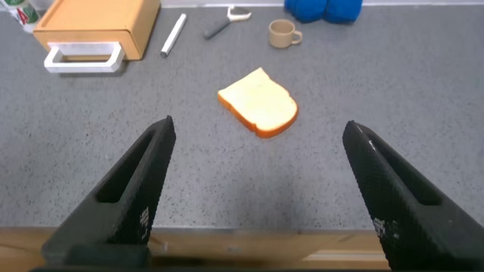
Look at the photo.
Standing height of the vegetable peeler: 17 millimeters
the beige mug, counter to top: 38 millimeters
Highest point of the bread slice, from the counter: 21 millimeters
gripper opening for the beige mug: 69 millimeters
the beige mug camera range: 548 millimeters
